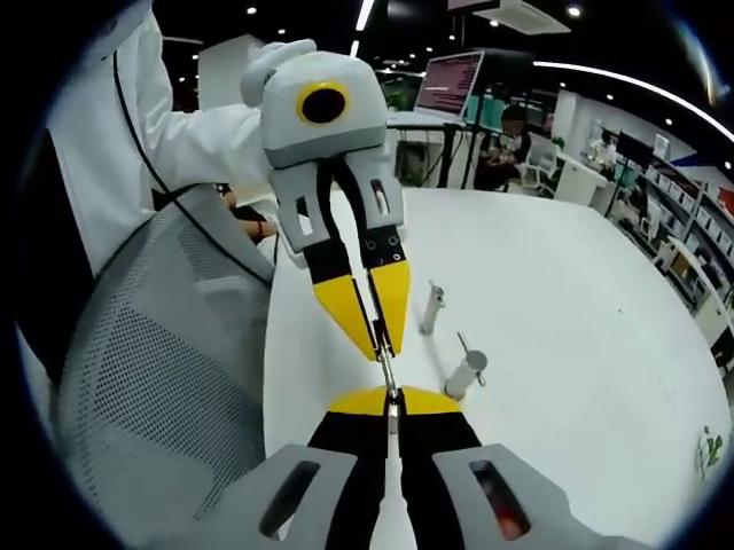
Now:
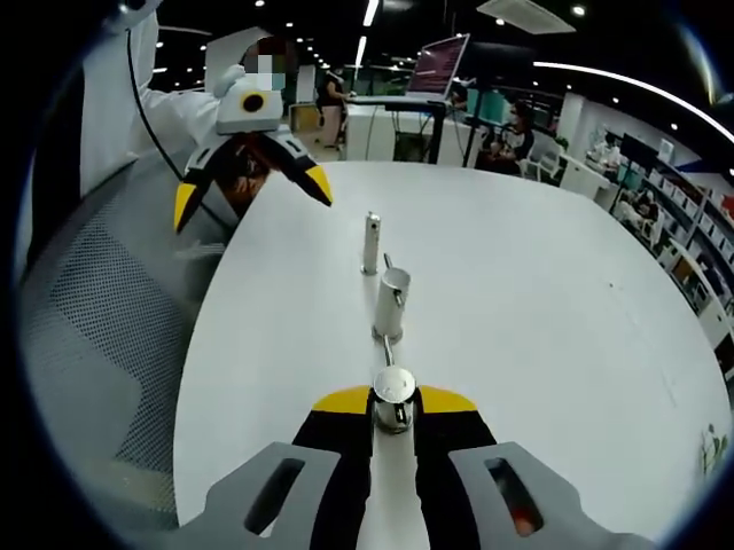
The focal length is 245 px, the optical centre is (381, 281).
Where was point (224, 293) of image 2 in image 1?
[282, 361]
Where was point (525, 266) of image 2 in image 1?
[549, 305]
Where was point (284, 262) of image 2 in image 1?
hidden
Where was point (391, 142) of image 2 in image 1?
[392, 151]
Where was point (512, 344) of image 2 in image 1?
[544, 384]
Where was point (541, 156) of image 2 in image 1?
[541, 159]
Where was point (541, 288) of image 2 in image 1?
[563, 325]
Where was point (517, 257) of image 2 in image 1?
[542, 295]
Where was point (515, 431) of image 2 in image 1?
[548, 453]
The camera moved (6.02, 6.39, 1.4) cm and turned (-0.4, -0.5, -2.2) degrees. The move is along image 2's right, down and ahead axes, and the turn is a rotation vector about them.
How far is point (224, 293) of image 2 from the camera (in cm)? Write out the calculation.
Match in image 1: (282, 361)
Lens distortion: too large to triangulate
Depth ≈ 21.5 cm
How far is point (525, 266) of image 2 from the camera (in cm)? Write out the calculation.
Match in image 1: (549, 305)
Lens distortion: too large to triangulate
Depth ≈ 29.0 cm
